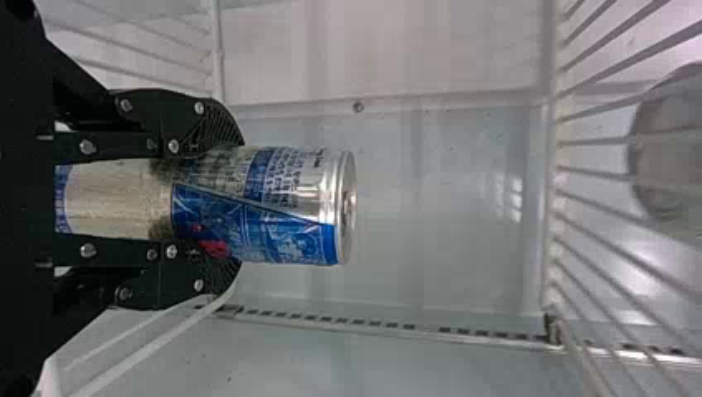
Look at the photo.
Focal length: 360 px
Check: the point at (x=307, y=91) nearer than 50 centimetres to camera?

Yes.

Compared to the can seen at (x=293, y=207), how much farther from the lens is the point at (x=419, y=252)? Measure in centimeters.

Depth difference is 18.1 centimetres.

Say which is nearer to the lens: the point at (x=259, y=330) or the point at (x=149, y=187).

The point at (x=149, y=187) is closest.

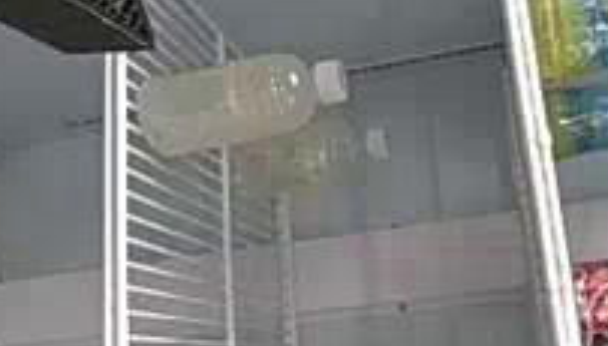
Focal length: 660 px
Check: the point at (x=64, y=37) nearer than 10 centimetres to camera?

No.

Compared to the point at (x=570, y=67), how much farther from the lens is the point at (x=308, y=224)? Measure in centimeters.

Depth difference is 37.3 centimetres.

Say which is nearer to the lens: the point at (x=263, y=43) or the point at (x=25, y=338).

The point at (x=263, y=43) is closest.

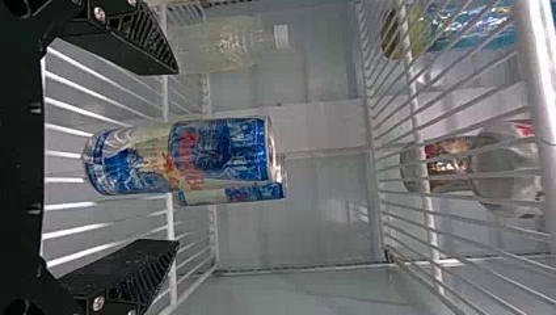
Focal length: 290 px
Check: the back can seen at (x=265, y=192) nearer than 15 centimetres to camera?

No.

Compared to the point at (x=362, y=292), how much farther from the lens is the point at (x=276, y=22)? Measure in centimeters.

Depth difference is 16.8 centimetres.

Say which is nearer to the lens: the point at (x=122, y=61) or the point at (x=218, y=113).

The point at (x=122, y=61) is closest.

